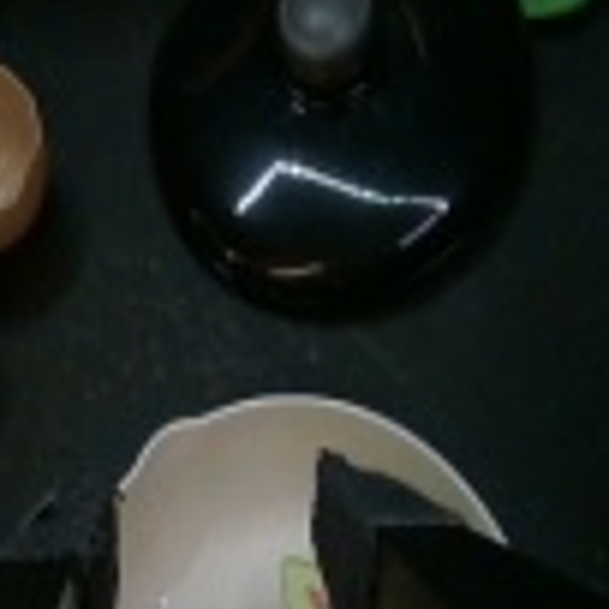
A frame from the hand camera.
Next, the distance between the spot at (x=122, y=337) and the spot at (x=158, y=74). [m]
approx. 0.068 m
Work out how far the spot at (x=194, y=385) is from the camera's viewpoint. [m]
approx. 0.279 m
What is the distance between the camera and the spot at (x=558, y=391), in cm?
approx. 27.0 cm
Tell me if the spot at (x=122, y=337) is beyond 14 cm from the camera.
yes
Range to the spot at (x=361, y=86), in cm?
approx. 28.8 cm
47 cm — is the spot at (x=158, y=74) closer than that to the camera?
yes
